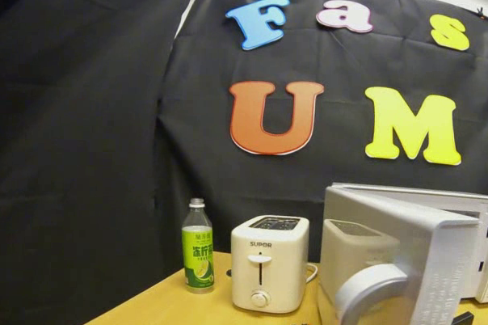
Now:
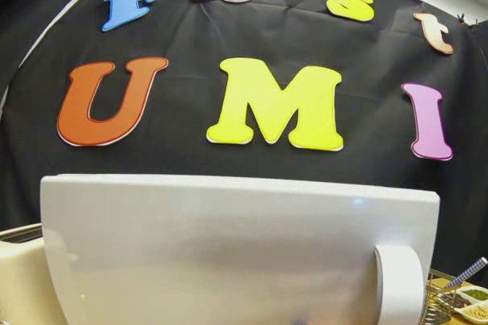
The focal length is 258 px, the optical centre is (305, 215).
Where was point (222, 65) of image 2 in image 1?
[367, 92]
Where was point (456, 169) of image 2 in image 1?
out of view
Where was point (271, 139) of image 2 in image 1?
[411, 155]
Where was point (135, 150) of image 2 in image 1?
[308, 160]
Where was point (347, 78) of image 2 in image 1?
[459, 105]
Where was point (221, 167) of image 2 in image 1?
[379, 177]
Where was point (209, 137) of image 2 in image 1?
[367, 153]
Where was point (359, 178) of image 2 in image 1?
[472, 186]
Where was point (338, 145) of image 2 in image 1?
[458, 161]
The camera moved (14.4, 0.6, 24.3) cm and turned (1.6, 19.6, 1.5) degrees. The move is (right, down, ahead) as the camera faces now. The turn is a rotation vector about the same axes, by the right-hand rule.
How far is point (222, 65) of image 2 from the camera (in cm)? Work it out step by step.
In image 1: (367, 92)
Lens distortion: too large to triangulate
Estimated depth ~ 53.8 cm
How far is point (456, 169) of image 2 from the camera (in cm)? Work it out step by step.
In image 1: out of view, so can't triangulate
Estimated depth ~ 70.1 cm
